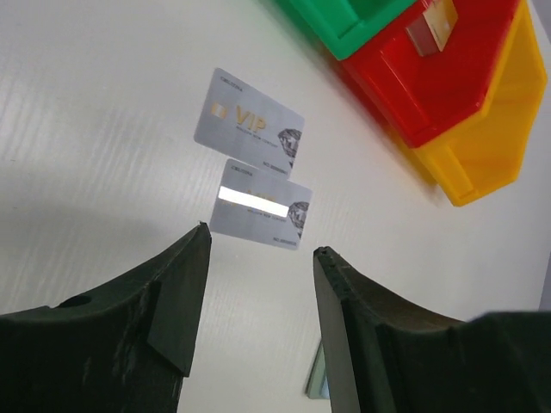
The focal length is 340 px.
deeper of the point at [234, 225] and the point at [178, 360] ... the point at [234, 225]
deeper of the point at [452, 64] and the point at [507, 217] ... the point at [507, 217]
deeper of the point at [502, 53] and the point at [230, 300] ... the point at [502, 53]
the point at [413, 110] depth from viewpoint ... 30 cm
